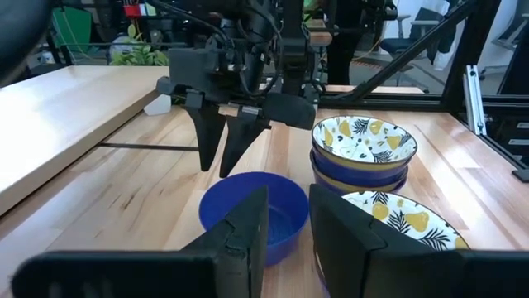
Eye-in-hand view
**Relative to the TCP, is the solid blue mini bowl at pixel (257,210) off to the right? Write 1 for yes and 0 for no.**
0

